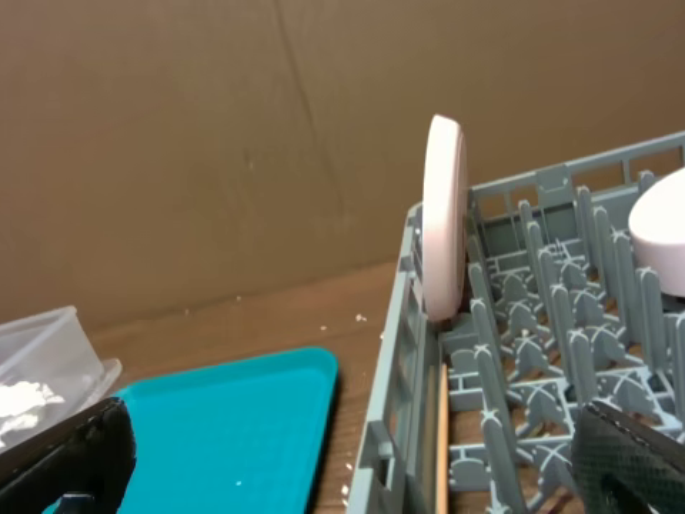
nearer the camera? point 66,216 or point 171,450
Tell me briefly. Point 171,450 is closer to the camera.
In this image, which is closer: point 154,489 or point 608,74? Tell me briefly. It's point 154,489.
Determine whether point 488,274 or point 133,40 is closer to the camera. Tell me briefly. Point 488,274 is the nearer one.
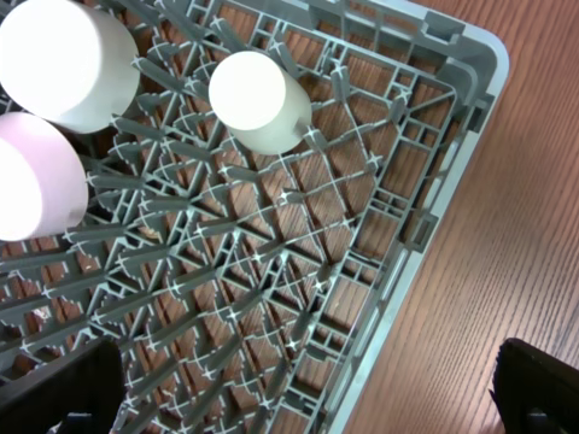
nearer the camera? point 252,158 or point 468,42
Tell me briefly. Point 468,42 is closer to the camera.
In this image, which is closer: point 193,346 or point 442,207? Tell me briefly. It's point 442,207.
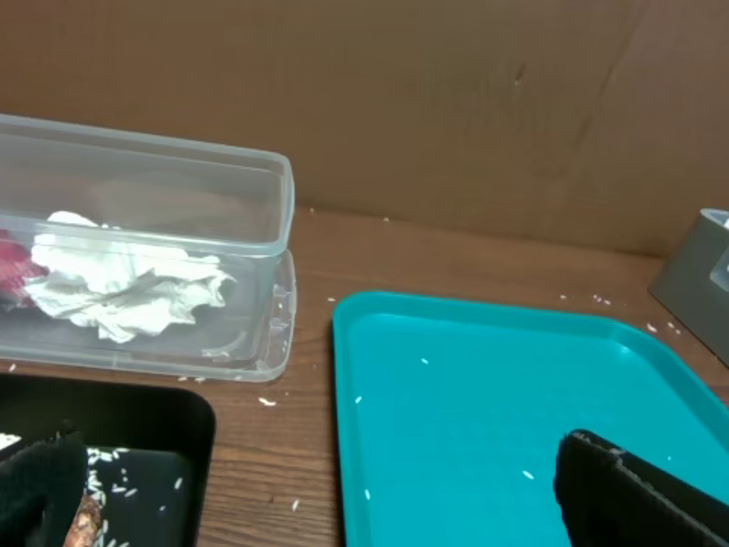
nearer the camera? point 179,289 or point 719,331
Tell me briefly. Point 179,289 is closer to the camera.
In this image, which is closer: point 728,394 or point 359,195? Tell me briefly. It's point 728,394.
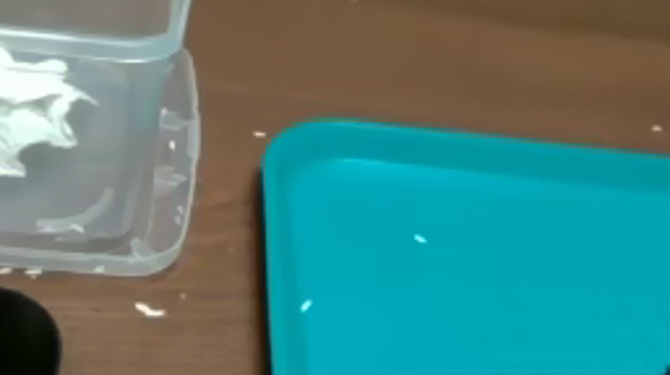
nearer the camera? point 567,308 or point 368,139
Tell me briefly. Point 567,308 is closer to the camera.
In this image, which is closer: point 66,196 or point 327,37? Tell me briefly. It's point 66,196.
